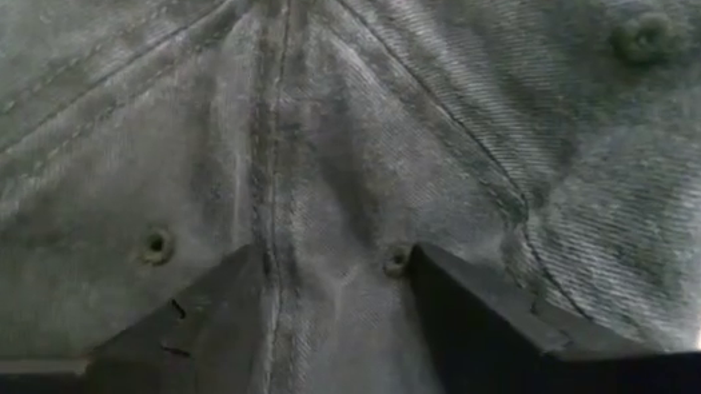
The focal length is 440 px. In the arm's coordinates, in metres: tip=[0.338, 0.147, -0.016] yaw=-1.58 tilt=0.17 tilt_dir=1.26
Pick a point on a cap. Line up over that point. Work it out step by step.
Cap: at (158, 104)
Spot straight below the gripper: (346, 259)
Offset right in the picture ≈ -0.049 m
Offset up in the picture ≈ 0.037 m
Picture right, in the arm's axes = (cos(yaw), sin(yaw)) = (cos(-1.58), sin(-1.58)) = (-0.009, -1.000)
Picture up, in the arm's axes = (-sin(yaw), cos(yaw)) = (1.000, -0.009)
Move = offset right · picture right + offset up · picture up = -0.049 · (-0.009, -1.000) + 0.037 · (1.000, -0.009) = (0.037, 0.049) m
Goal = tip + move = (0.338, 0.147) + (0.037, 0.049) = (0.375, 0.196) m
Length of the move = √(0.037² + 0.049²) = 0.061 m
Lined up before the move (within 0.02 m)? 0.061 ≥ 0.02, so no
